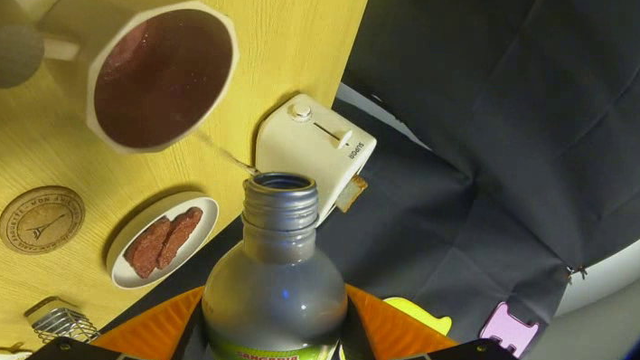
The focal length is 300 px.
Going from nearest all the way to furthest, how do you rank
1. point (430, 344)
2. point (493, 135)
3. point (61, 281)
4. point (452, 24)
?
point (430, 344) < point (61, 281) < point (452, 24) < point (493, 135)

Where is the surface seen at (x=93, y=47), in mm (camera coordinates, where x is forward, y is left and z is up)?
(69, 75, 52)

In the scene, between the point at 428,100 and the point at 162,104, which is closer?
the point at 162,104

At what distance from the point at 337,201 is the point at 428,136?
624 mm

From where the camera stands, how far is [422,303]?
757mm

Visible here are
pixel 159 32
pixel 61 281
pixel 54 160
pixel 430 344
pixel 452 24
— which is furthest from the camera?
pixel 452 24

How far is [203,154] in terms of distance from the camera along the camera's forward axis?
0.356 meters

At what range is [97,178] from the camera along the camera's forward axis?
21.5 cm

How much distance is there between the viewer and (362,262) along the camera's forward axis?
767mm

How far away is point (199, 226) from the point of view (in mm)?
448

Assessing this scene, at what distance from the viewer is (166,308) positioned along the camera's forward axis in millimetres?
107

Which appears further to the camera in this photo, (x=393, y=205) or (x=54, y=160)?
(x=393, y=205)

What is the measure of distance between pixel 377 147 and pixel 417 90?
0.262 m

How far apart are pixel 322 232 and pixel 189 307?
67.2 centimetres

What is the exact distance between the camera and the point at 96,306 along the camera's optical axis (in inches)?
12.62

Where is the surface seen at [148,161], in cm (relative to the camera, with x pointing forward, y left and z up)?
(27.0, 17.6, 2.2)

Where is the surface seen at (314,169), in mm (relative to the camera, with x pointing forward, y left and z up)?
(427, 8, 17)

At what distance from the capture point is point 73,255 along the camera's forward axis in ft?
0.761

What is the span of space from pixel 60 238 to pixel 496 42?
0.981 metres

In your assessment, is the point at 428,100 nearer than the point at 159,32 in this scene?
No

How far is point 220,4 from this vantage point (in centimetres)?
20.7

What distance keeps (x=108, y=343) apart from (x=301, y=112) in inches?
16.08

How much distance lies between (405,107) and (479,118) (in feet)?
0.864
